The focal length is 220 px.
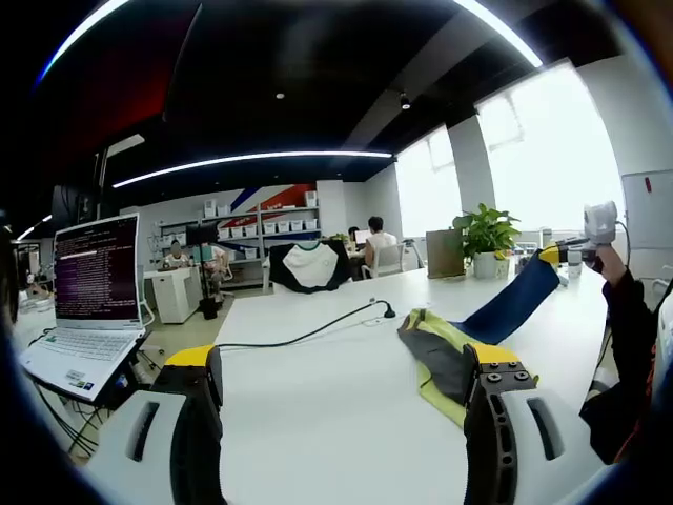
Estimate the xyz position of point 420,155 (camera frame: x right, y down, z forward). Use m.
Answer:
(1.420, -1.755, 3.681)

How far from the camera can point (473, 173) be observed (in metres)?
2.537

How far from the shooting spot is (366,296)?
0.933 metres

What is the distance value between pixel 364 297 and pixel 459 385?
665 mm

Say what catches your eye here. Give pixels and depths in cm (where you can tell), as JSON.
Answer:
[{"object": "black cable", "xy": [304, 336]}, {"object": "open laptop", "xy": [89, 317]}, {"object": "white table", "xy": [315, 421], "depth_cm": 24.9}, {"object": "garment", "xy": [447, 357], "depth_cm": 35.2}, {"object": "potted plant", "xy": [485, 237], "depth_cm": 91.3}]

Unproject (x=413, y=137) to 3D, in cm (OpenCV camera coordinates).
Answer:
(130.2, -208.9, 359.6)

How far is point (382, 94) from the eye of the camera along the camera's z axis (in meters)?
2.299

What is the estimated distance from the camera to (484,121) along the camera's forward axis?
2162 mm

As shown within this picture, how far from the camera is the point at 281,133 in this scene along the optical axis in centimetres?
328.5

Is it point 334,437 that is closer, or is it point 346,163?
point 334,437

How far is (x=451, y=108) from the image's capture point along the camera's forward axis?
99.83 inches

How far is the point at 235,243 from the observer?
4.796 m

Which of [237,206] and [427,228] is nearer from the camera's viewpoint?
[427,228]

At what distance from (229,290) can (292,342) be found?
4759mm

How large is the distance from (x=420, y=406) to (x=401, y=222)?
4.506m

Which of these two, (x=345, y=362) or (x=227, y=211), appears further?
(x=227, y=211)

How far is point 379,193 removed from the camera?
526.6cm

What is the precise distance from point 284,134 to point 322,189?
222.5 centimetres
